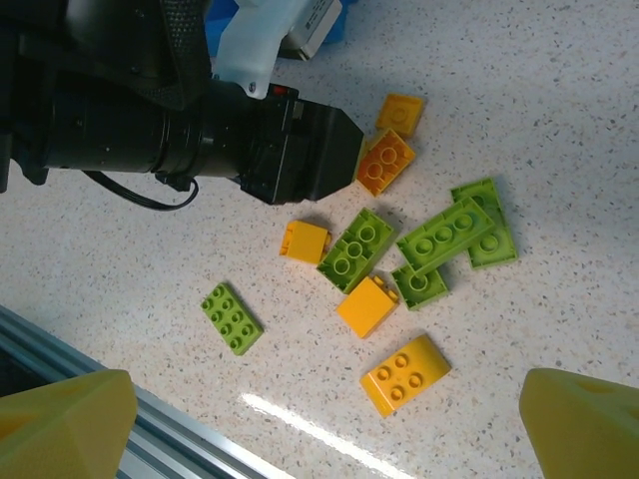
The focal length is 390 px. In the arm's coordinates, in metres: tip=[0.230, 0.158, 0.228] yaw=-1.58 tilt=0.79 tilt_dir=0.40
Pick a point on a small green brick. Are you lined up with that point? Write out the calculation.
Small green brick: pixel (420, 289)
Spot straight below the gripper: (436, 357)
Gap right in the image: about -0.005 m
Gap up in the image: about 0.047 m
Image right, in the arm's axes = (cos(yaw), sin(yaw)) = (cos(-1.58), sin(-1.58)) = (-0.009, -1.000)
Image up, in the arm's axes = (-sin(yaw), cos(yaw)) = (1.000, -0.009)
Move = gap right * image right + gap up * image up = -0.005 * (-0.009, -1.000) + 0.047 * (1.000, -0.009) = (0.047, 0.005) m
New position = tip + move = (0.230, 0.158) + (0.047, 0.005) = (0.277, 0.163) m
Distance to move = sqrt(0.047^2 + 0.005^2) = 0.047 m
Lined up (within 0.02 m)? 0.047 >= 0.02, so no
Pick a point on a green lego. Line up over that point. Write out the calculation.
Green lego: pixel (460, 225)
Spot straight below the gripper: (436, 357)
Gap right in the image: about 0.026 m
Gap up in the image: about 0.092 m
Image right, in the arm's axes = (cos(yaw), sin(yaw)) = (cos(-1.58), sin(-1.58)) = (-0.009, -1.000)
Image up, in the arm's axes = (-sin(yaw), cos(yaw)) = (1.000, -0.009)
Move = gap right * image right + gap up * image up = 0.026 * (-0.009, -1.000) + 0.092 * (1.000, -0.009) = (0.092, -0.027) m
New position = tip + move = (0.230, 0.158) + (0.092, -0.027) = (0.322, 0.131) m
Distance to move = sqrt(0.092^2 + (-0.027)^2) = 0.096 m
Lined up before the move (within 0.02 m)? 0.096 >= 0.02, so no
